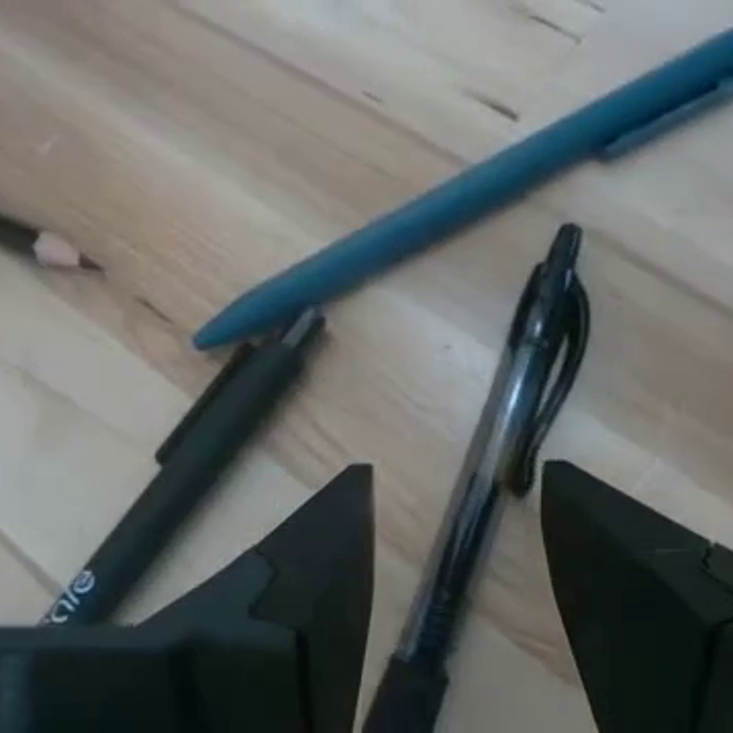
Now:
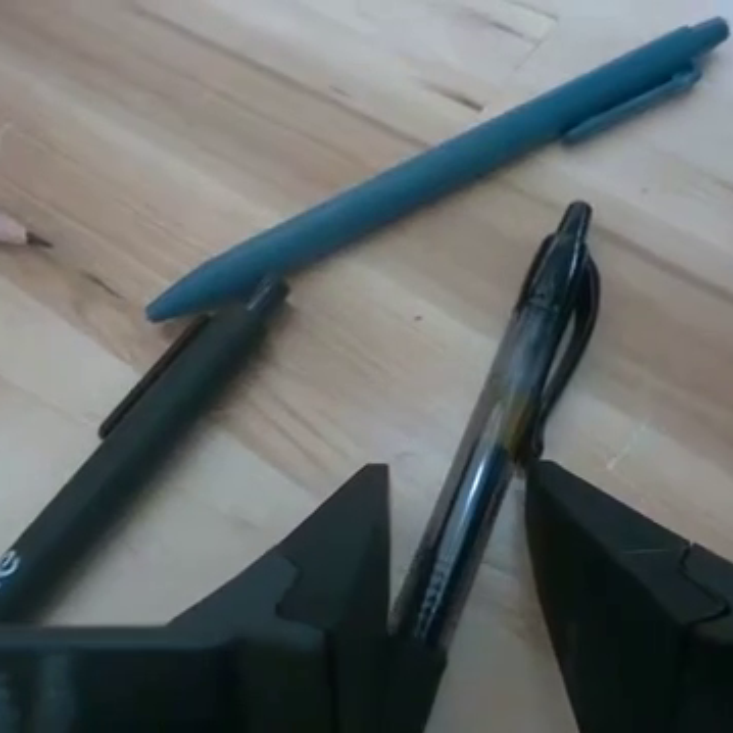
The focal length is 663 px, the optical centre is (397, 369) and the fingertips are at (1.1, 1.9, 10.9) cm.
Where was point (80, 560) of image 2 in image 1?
[144, 575]
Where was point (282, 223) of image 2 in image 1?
[322, 250]
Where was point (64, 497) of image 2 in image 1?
[128, 521]
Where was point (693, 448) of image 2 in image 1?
[705, 484]
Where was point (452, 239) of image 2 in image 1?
[484, 265]
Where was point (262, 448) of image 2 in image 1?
[301, 472]
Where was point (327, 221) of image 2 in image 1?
[364, 247]
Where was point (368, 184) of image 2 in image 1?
[403, 209]
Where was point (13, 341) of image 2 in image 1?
[74, 364]
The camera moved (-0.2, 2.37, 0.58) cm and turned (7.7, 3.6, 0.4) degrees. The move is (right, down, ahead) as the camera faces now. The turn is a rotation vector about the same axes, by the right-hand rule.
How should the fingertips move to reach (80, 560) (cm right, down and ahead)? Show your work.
Same point in image 1: (144, 575)
Lens distortion: small
With the camera's turn undone = (144, 575) rotated by (-7.7, -3.6, -0.4) degrees = (81, 687)
Parallax in y = 687 - 560 = 127 px
Pixels from centre = 687 - 369 = 318 px
Depth = (focal length * move down - pixels from centre * move ahead) / parallax = (663 * 2.37 - 318 * 0.58) / 127 = (1571.31 - 184.44) / 127 = 1386.87 / 127 = 10.9 cm
Right of the camera = (x - centre x) * depth / focal length = (80 - 397) * 10.9 / 663 = -5.2 cm
Down from the camera = (y - centre y) * depth / focal length = (560 - 369) * 10.9 / 663 = 3.1 cm
Offset = (right, down, depth) - fingertips = (-5.2, 3.1, 10.9) - (1.1, 1.9, 10.9) = (-6.3, 1.2, 0.0) cm
Between the fingers? no
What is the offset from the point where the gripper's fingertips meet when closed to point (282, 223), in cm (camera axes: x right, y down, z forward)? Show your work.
Same point in image 1: (322, 250)
Lens distortion: small
With the camera's turn undone = (322, 250) rotated by (-7.7, -3.6, -0.4) degrees = (280, 340)
Parallax in y = 340 - 223 = 117 px
Pixels from centre = 340 - 369 = -29 px
Depth = (focal length * move down - pixels from centre * move ahead) / parallax = (663 * 2.37 - (-29) * 0.58) / 117 = (1571.31 - (-16.82)) / 117 = 1588.13 / 117 = 13.6 cm
Right of the camera = (x - centre x) * depth / focal length = (282 - 397) * 13.6 / 663 = -2.4 cm
Down from the camera = (y - centre y) * depth / focal length = (223 - 369) * 13.6 / 663 = -3.0 cm
Offset = (right, down, depth) - fingertips = (-2.4, -3.0, 13.6) - (1.1, 1.9, 10.9) = (-3.5, -4.9, 2.7) cm
Between the fingers? no
